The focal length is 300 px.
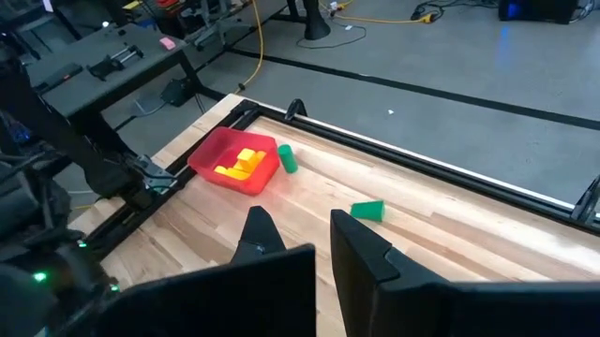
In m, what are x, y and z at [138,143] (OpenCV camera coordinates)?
(-1.334, -0.199, 2.413)

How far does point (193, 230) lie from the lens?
637 millimetres

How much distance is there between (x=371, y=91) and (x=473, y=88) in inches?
25.82

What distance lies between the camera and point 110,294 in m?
0.32

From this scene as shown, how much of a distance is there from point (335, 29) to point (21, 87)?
9.489ft

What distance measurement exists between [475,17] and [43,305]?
10.273 feet

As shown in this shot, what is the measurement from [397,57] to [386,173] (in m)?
2.06

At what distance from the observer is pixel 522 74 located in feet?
6.39

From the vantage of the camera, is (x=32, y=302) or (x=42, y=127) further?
(x=42, y=127)

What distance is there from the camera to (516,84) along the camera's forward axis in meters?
1.90

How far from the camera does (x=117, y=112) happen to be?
281.2 centimetres

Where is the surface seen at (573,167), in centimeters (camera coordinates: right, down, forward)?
(128.0, -0.7, 144.5)

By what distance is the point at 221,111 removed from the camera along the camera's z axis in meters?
0.91

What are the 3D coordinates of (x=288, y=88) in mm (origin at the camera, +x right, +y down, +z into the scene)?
(-141, -646, 2452)

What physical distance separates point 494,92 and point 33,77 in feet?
7.58

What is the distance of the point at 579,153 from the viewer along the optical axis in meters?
1.48

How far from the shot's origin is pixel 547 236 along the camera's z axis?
46.3 centimetres

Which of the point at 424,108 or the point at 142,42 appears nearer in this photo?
the point at 142,42

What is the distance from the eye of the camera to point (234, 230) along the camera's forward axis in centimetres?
61.2

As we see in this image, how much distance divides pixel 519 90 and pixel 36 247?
90.49 inches

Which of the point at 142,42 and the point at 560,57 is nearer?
the point at 142,42

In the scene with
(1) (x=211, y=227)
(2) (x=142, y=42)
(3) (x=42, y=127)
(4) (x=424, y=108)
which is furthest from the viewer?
(4) (x=424, y=108)

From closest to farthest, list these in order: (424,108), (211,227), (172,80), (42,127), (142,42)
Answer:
(42,127) → (211,227) → (142,42) → (424,108) → (172,80)
